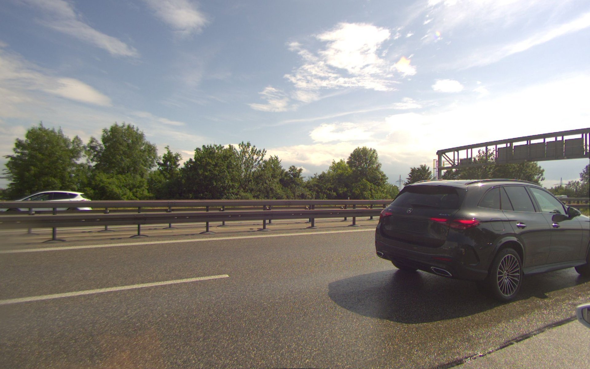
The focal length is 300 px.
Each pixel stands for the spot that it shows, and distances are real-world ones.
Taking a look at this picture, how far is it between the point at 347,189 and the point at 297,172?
24.7 feet

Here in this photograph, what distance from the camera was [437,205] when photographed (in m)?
3.95

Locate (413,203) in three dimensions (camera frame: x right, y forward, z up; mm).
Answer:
(1575, 4115, -216)

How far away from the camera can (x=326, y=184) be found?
43166mm

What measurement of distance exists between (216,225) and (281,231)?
10.6 feet

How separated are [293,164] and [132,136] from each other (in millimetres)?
20303

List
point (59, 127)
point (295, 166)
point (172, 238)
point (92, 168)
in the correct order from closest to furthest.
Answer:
point (172, 238) → point (59, 127) → point (92, 168) → point (295, 166)

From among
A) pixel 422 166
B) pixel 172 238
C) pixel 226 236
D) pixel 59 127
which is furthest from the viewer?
pixel 422 166

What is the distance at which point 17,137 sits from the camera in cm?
2774

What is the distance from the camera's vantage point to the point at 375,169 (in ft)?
152

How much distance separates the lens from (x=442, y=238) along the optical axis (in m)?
3.80

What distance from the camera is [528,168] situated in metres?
58.1

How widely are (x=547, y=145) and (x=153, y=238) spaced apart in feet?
139

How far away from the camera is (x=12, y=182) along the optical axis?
28.2m

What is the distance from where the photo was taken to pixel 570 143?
3281cm

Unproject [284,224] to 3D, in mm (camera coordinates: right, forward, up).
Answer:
(-511, 12049, -1434)

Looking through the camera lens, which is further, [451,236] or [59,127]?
[59,127]

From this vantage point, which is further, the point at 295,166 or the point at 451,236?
the point at 295,166

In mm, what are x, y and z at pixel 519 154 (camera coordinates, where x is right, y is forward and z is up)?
(27303, 37226, 3773)

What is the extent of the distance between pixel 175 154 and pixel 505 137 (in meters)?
45.4

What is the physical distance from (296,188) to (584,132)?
32.2 metres

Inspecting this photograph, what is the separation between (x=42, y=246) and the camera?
6848 mm

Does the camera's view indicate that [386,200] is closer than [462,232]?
No
